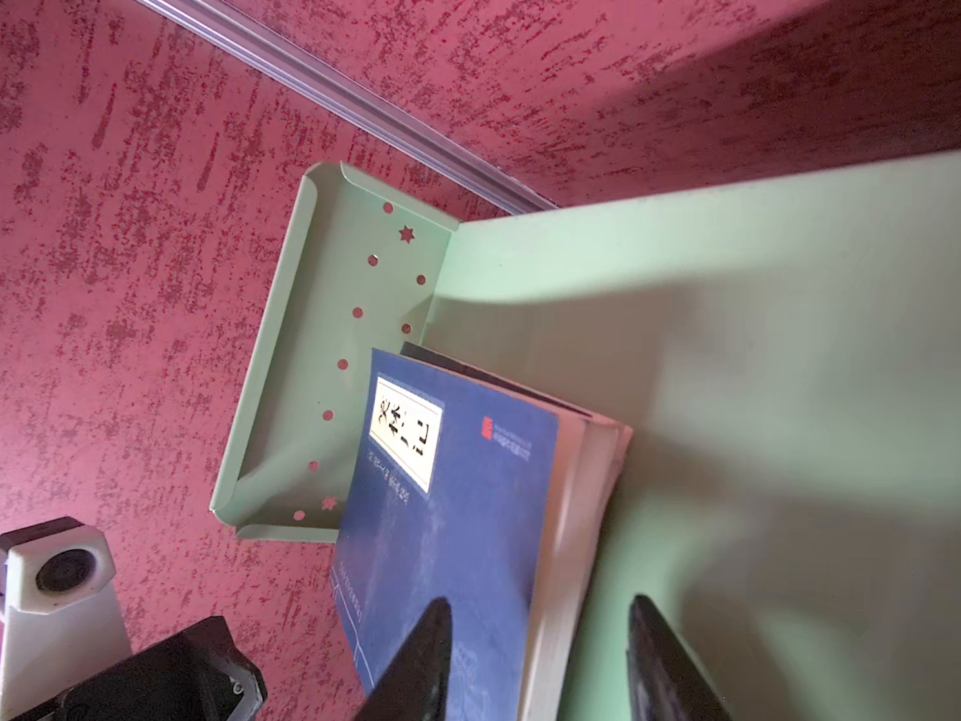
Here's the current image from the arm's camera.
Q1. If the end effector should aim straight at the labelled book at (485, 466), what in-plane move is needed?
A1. Left by 12 mm and up by 9 mm.

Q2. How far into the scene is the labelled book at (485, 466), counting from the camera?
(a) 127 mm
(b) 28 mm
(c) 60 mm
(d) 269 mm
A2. a

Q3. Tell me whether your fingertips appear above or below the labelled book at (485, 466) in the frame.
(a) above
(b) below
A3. b

